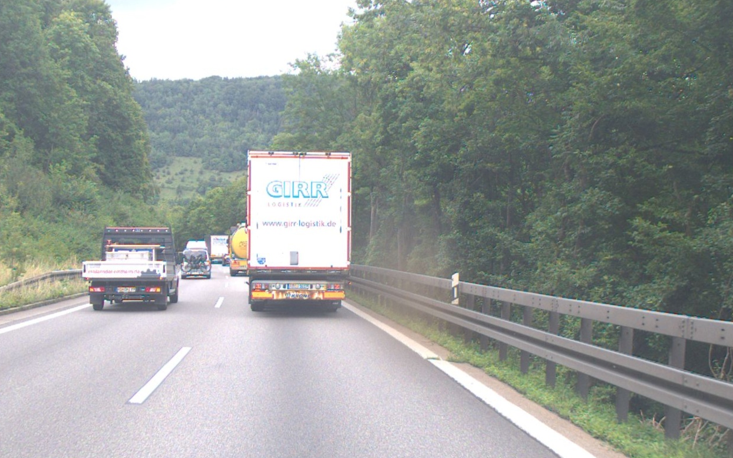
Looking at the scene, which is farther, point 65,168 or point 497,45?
point 65,168

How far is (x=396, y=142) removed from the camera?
4772 cm

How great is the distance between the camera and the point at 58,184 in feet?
227

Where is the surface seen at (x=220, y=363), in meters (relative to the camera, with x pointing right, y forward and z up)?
(-2.08, 13.43, -1.83)

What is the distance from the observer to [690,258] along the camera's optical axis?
62.2 ft

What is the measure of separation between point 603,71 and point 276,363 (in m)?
10.8

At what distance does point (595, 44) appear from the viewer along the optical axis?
21.2m

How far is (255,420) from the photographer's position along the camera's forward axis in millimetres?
8821

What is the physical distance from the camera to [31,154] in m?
74.2

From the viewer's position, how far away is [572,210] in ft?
68.6

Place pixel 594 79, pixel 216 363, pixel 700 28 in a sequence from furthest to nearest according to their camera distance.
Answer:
pixel 594 79 > pixel 700 28 > pixel 216 363

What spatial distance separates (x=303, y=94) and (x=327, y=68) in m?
5.15

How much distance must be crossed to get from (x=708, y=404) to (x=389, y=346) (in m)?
9.18

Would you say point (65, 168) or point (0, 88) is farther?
point (0, 88)

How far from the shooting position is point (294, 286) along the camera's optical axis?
2290 cm

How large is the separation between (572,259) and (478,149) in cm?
1459

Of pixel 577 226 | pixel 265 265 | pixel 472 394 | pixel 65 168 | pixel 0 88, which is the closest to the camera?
pixel 472 394

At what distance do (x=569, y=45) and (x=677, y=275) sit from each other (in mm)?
5377

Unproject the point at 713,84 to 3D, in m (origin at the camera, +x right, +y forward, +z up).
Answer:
(6.55, 18.61, 2.60)

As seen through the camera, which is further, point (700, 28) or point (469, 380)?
point (700, 28)

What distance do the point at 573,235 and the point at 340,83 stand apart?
4801cm

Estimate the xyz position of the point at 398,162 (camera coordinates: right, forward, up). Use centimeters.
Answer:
(161, 4872, 320)

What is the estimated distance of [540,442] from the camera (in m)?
8.24
